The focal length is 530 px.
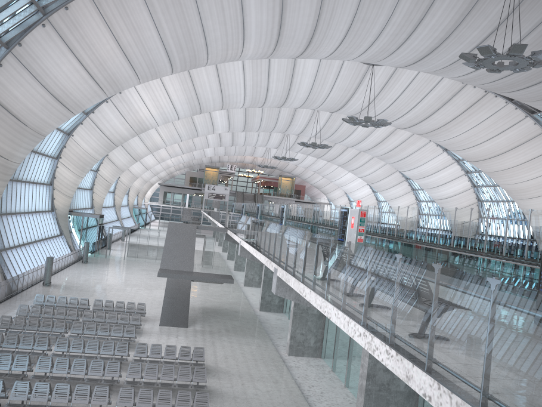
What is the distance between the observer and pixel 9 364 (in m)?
16.7

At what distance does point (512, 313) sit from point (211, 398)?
15.1 m

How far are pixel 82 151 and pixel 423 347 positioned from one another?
44046 millimetres

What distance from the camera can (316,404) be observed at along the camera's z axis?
18219 millimetres

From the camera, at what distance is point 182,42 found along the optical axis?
92.1ft

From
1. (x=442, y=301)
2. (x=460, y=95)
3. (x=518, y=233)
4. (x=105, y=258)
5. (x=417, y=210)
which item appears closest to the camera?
(x=442, y=301)

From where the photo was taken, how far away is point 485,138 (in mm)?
49874

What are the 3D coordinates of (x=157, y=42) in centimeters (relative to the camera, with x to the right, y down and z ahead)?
(-585, -834, 2739)

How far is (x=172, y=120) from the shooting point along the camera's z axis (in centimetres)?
4934

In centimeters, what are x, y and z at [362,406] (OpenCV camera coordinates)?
(247, 547, 1421)

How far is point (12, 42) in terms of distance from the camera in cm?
2400

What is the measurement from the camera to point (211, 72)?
43251 mm

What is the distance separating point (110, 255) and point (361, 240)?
1593 inches

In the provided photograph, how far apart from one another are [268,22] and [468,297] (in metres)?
26.0

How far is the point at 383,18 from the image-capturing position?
28.6m

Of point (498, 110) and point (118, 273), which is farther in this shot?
point (498, 110)

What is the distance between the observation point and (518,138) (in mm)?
48402

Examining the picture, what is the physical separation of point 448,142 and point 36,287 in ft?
131

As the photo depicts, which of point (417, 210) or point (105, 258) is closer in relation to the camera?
point (417, 210)

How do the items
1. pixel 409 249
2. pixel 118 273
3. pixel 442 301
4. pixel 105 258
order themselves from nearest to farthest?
pixel 442 301
pixel 409 249
pixel 118 273
pixel 105 258

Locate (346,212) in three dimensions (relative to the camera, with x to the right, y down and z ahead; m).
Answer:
(2.91, 0.36, 20.29)

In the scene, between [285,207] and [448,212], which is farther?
[285,207]

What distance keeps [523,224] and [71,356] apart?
15.4m
